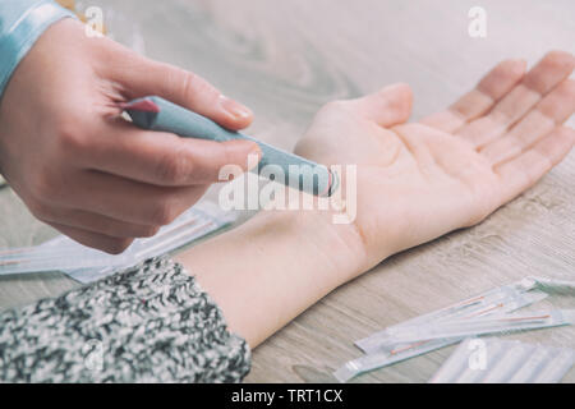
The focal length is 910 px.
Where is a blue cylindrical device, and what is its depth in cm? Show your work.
Location: (215, 132)
Edge pixels: (125, 104), (335, 185)
Apparent span = √((335 - 125)² + (185 - 104)²) = 225 px
True span ≈ 11.5 cm
Distance from the camera = focal length · true span / apparent span = 910 · 11.5 / 225 = 46.5 cm
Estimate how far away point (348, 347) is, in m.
0.503
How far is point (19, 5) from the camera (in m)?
0.498
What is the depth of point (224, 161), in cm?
46.6
